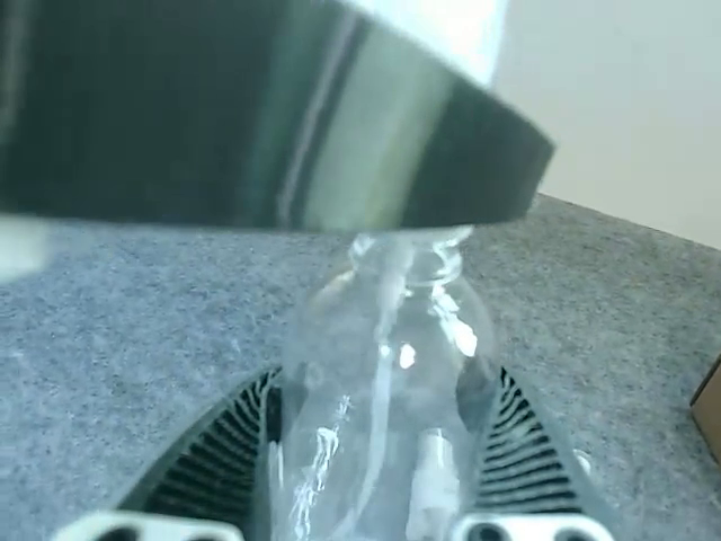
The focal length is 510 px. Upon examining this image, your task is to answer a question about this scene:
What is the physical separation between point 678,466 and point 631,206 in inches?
9.75

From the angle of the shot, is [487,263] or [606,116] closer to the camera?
[487,263]

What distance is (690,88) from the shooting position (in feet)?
1.205

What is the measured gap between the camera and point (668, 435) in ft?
0.836

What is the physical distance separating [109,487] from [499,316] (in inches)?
9.02

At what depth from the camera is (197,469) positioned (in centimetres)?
8.6

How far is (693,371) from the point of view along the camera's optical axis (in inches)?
11.52

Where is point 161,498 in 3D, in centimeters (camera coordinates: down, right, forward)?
(3.5, -3.2, 7.7)

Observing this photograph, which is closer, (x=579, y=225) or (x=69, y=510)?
(x=69, y=510)

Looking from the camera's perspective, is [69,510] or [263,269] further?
[263,269]

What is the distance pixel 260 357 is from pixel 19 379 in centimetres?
12.2

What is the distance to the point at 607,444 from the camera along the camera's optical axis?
0.815 ft

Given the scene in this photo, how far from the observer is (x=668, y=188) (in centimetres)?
40.6

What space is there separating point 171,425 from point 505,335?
19.2 centimetres

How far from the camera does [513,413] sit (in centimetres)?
10.1

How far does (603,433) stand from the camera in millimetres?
254

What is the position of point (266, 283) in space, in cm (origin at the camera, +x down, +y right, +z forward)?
(0.8, -7.2, 33.9)

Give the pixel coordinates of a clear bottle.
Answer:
[383,337]
